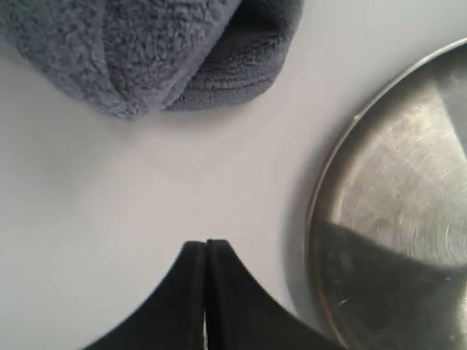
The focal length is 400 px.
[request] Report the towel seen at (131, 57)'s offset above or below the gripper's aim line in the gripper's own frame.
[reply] up by 61 mm
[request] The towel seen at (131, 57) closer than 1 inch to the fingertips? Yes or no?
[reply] no
